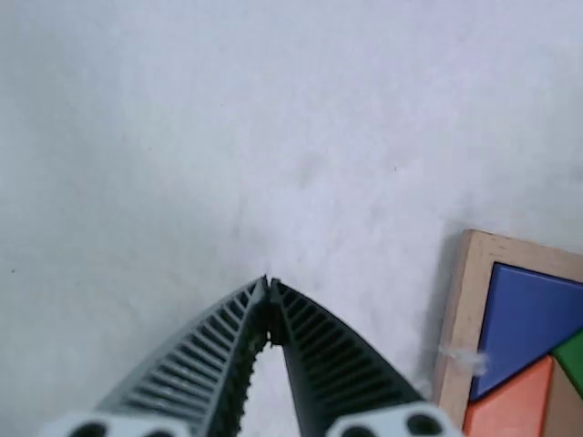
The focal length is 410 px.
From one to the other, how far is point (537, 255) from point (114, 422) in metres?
0.139

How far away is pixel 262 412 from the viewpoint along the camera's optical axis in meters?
0.148

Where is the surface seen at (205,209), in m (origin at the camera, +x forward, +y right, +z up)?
(0.155, -0.033, 0.004)

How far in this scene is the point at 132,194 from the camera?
0.156 meters

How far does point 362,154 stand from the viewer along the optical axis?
0.157 meters

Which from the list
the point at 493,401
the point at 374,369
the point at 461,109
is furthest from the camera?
the point at 461,109

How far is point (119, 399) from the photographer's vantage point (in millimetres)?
79

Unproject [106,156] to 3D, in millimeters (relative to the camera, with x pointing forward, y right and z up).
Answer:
(157, -71, 24)

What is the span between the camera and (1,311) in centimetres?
15.2

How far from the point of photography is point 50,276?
0.153m

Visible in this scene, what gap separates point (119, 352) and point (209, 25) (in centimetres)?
12.9

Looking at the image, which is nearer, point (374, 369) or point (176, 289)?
point (374, 369)

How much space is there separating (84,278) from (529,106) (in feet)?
0.592

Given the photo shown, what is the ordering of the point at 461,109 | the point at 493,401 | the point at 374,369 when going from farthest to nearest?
the point at 461,109, the point at 493,401, the point at 374,369

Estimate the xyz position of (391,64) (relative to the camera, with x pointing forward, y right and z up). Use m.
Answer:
(0.160, 0.039, 0.060)

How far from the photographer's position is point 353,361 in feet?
0.292

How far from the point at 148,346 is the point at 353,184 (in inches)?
3.80

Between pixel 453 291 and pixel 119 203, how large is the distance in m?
0.126

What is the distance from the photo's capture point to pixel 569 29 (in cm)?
16.2

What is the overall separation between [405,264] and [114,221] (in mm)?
110

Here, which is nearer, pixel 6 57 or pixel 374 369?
pixel 374 369

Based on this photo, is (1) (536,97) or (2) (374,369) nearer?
(2) (374,369)

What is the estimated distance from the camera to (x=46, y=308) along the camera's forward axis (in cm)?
15.2
